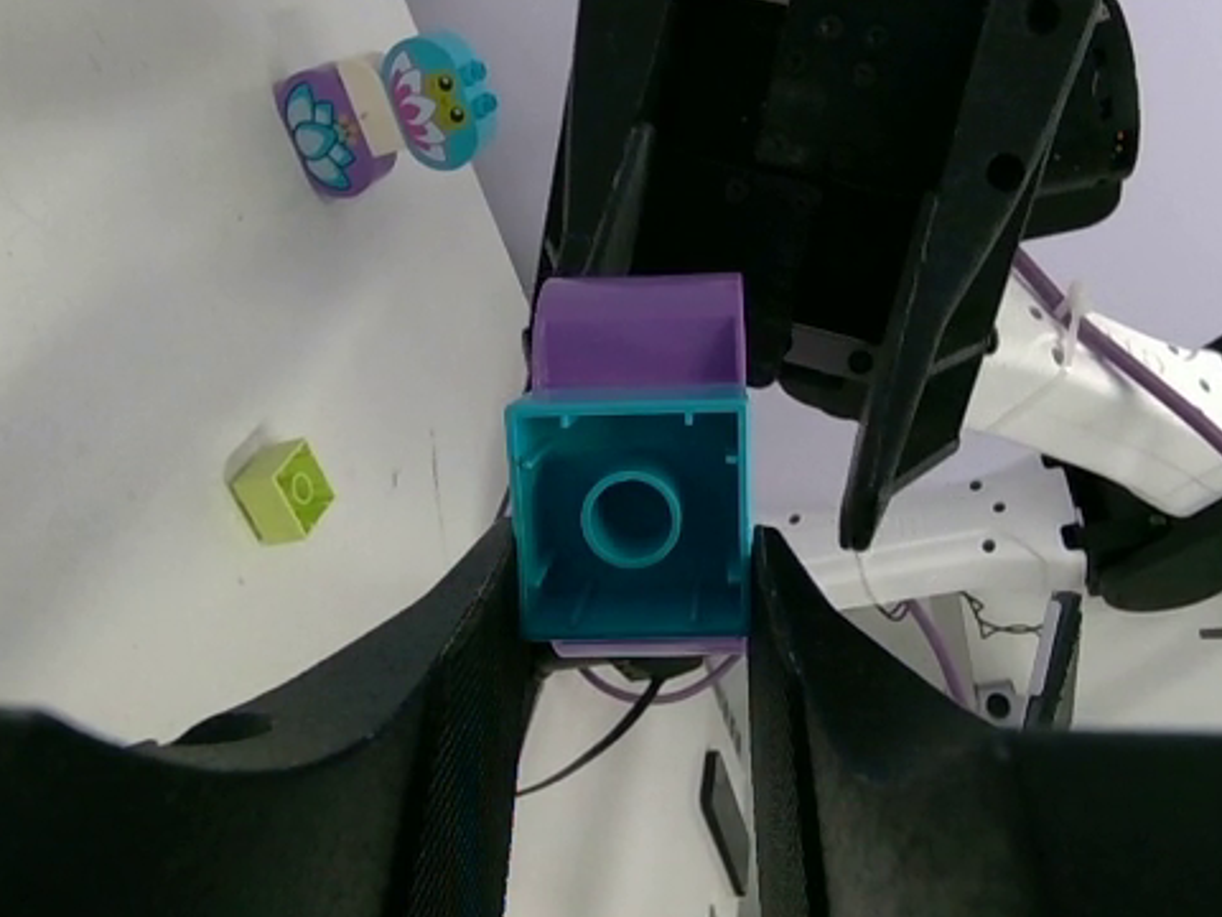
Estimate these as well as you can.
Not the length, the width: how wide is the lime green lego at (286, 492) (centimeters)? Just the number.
3.5
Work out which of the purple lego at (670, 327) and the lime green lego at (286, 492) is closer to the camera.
purple lego
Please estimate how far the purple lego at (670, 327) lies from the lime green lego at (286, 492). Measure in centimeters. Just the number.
31.5
